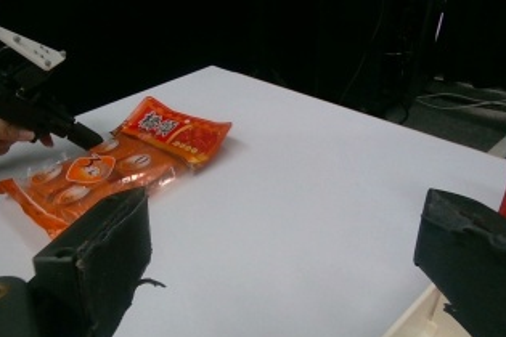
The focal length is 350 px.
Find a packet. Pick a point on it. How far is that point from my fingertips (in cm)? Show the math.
Where the fingertips would meet: pixel (275, 212), depth ≈ 11.2 cm
Packet: pixel (164, 142), depth ≈ 46.4 cm
Ahead = object depth − fingertip depth = 46.4 − 11.2 = 35.2 cm
Right of the fingertips ≈ -12.0 cm
Down from the fingertips ≈ -7.3 cm
Straight-line distance = √(ahead² + right² + down²) = √(35.2² + (-12.0)² + (-7.3)²) = 37.9 cm
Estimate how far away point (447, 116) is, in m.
1.773
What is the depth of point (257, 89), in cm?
62.5
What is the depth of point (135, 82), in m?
1.325
